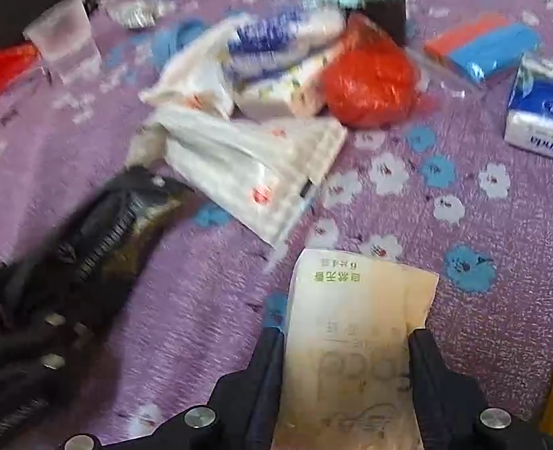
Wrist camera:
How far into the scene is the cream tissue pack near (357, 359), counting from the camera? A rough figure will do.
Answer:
110 millimetres.
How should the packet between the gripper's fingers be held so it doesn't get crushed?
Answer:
Gently, with a light grip
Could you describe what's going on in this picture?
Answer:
Black gripper fingers are closed around a pale packet with green printing, above a purple cloth patterned with white and blue flowers. Other items are scattered across the cloth, including a white plastic packet, something red and a blue and white box. A dark, shiny object lies at the left.
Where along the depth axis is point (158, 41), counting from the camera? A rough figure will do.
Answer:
287 millimetres.
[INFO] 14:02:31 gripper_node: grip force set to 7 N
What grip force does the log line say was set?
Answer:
7 N
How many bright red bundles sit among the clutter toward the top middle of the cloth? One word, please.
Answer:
One
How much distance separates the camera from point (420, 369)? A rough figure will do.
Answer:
94 millimetres.
